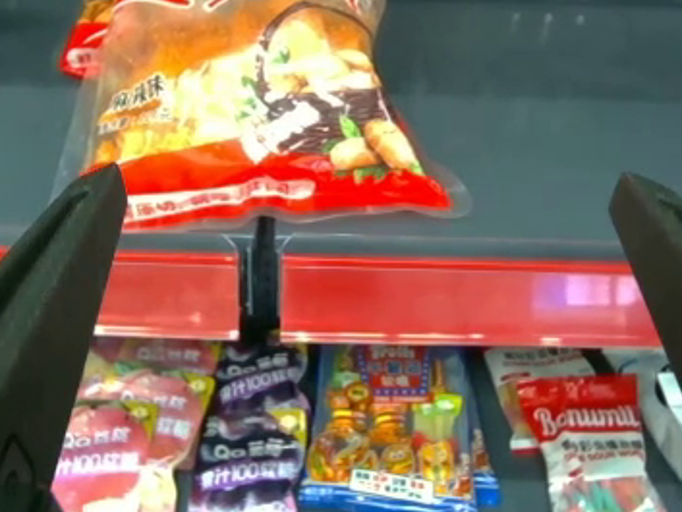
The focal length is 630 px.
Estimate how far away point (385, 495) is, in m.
0.599
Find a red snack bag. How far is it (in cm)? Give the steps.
Position in the image: (582, 410)
Edge pixels: (548, 475), (643, 451)
Apparent span = sqrt((643 - 548)^2 + (475 - 451)^2) = 98 px
True span ≈ 10.2 cm
Depth = focal length * true span / apparent span = 630 * 10.2 / 98 = 65.6 cm
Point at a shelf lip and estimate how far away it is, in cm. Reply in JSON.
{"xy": [358, 300], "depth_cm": 30.9}
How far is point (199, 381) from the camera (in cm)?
68.0
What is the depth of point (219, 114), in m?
0.286
